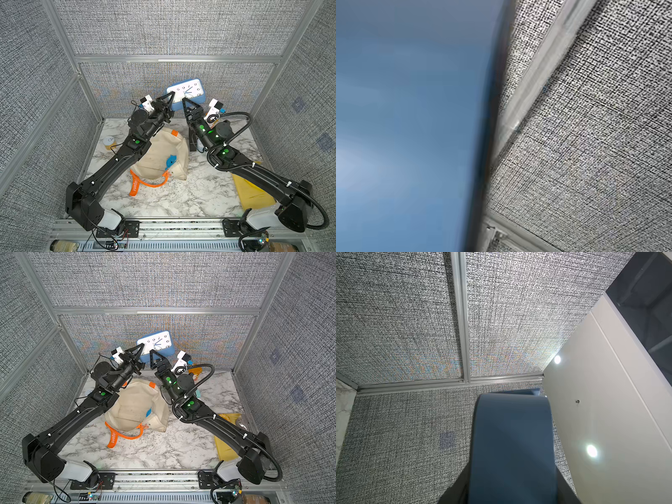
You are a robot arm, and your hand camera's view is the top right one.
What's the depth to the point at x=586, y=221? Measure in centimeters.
73.0 centimeters
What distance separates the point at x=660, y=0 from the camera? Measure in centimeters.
44.5 centimeters
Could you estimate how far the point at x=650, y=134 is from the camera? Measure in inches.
22.0 inches
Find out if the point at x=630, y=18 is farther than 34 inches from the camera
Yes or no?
No
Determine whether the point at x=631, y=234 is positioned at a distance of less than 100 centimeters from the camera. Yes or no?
Yes
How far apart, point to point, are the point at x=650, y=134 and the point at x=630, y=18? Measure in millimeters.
173 millimeters
